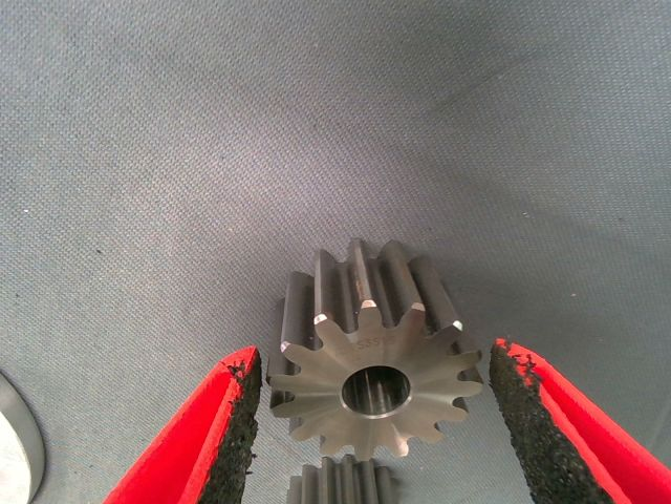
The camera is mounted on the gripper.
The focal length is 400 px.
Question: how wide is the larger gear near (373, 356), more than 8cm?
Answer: no

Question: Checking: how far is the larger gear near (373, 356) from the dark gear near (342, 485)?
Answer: approximately 8.1cm

